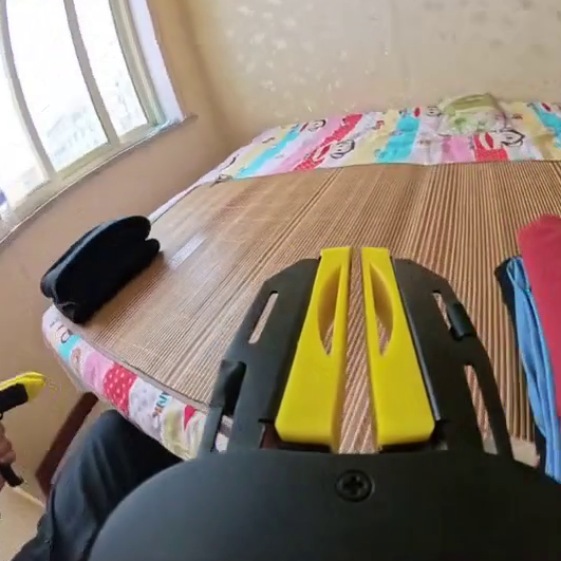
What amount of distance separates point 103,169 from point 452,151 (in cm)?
198.4

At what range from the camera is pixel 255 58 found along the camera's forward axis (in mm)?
1788

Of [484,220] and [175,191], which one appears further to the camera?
[175,191]

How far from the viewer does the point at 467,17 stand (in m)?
0.95

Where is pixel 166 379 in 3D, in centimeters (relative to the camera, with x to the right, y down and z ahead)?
(-23.3, 19.6, 56.5)

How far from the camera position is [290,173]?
1.22 meters

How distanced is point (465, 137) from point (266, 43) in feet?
5.08

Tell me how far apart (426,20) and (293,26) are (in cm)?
86.2

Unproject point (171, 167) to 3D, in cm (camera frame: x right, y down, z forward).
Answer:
(-82.6, -79.5, 203.5)

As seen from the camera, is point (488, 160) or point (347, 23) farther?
point (347, 23)

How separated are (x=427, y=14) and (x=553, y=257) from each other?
5.476 feet

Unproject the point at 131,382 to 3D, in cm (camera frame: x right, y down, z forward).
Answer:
(-33.0, 22.0, 59.8)

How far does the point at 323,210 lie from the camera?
86.0 centimetres

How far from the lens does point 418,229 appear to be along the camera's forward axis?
0.64m

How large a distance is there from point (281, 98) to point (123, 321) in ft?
6.03

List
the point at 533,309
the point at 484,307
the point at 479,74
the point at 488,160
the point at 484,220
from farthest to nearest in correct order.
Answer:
the point at 479,74, the point at 488,160, the point at 484,220, the point at 484,307, the point at 533,309

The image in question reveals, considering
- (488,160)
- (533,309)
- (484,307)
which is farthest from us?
(488,160)

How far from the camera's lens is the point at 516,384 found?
0.30m

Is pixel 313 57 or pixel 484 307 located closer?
pixel 484 307

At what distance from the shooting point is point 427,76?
4.268 ft

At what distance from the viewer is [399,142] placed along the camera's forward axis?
1.13 meters

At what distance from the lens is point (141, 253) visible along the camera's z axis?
1.01 metres

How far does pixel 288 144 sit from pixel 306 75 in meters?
0.59
